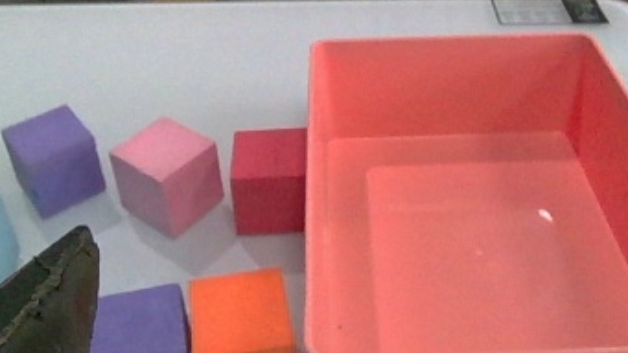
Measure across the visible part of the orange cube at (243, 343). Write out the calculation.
Real span ≈ 5.8 cm
Edge pixels: (192, 351), (293, 336)
Apparent span = √((293 - 192)² + (351 - 336)²) = 102 px
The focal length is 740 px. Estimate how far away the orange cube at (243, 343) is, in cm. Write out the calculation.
Distance from the camera = focal length · real span / apparent span = 740 · 5.8 / 102 = 42.1 cm
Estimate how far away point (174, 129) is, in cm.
60.6
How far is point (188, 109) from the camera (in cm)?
74.5
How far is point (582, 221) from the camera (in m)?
0.592
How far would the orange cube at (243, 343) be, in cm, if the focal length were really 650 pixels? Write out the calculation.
Distance from the camera = focal length · real span / apparent span = 650 · 5.8 / 102 = 37.0 cm
